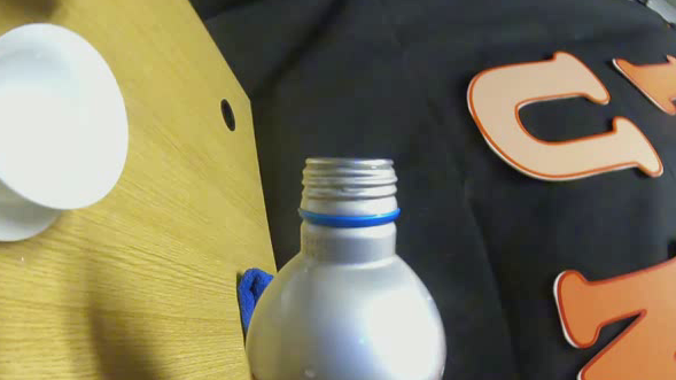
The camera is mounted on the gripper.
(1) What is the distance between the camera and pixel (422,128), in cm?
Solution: 59.6 centimetres.
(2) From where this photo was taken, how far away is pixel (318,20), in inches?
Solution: The depth is 30.3 inches.
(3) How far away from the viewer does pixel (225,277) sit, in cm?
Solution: Around 39.2 centimetres.
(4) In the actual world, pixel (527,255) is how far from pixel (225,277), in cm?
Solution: Looks like 39.8 centimetres.
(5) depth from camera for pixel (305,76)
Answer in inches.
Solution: Depth: 28.5 inches.
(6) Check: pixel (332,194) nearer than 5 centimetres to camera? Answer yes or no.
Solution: no
